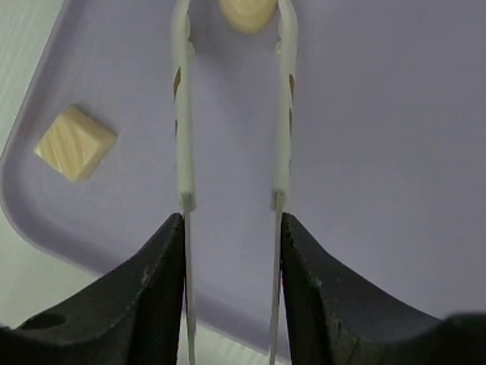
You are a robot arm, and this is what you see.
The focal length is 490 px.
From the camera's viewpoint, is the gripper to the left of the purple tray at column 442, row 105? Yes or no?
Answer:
yes
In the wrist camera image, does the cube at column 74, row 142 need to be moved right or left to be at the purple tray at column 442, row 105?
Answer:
right
